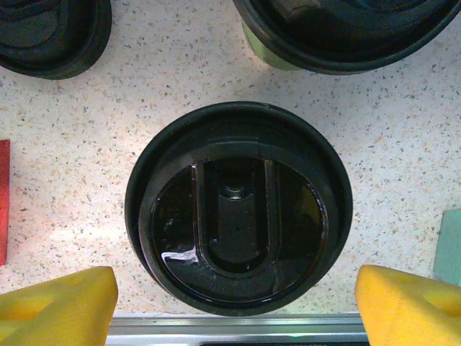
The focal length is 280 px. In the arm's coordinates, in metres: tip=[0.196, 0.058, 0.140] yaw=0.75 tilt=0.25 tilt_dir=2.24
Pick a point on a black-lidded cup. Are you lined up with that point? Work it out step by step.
Black-lidded cup: pixel (238, 208)
Spot straight below the gripper: (235, 267)
Offset right in the picture ≈ 0.001 m
Offset up in the picture ≈ 0.023 m
Picture right, in the arm's axes = (cos(yaw), sin(yaw)) = (cos(0.75), sin(0.75)) = (0.732, 0.682)
Picture up, in the arm's axes = (-sin(yaw), cos(yaw)) = (-0.682, 0.732)
Move = offset right × picture right + offset up × picture up = 0.001 × (0.732, 0.682) + 0.023 × (-0.682, 0.732) = (-0.015, 0.018) m
Goal = tip + move = (0.196, 0.058) + (-0.015, 0.018) = (0.181, 0.076) m
Length of the move = √((-0.015)² + 0.018²) = 0.023 m
Lined up (within 0.02 m)? 0.023 ≥ 0.02, so no
